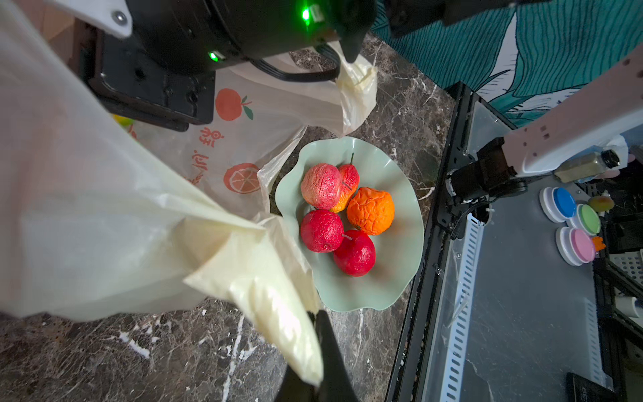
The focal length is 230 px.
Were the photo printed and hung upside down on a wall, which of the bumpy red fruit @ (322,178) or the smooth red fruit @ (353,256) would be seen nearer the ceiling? The smooth red fruit
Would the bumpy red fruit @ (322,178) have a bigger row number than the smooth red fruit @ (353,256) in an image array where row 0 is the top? No
